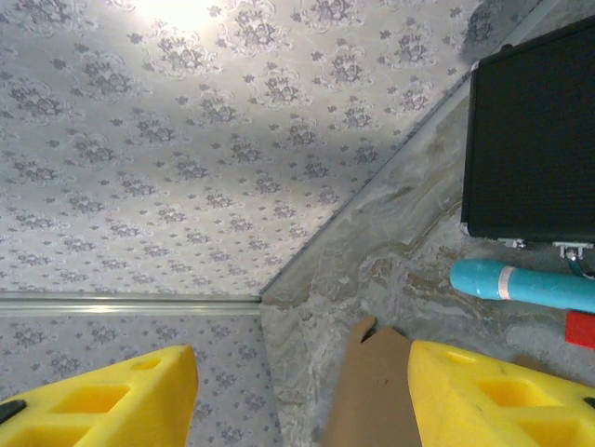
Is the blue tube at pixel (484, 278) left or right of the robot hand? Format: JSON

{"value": "right"}

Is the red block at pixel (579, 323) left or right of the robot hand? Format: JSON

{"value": "right"}

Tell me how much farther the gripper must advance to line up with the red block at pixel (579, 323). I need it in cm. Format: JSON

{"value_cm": 19.1}

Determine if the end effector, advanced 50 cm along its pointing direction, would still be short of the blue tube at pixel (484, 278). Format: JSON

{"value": false}

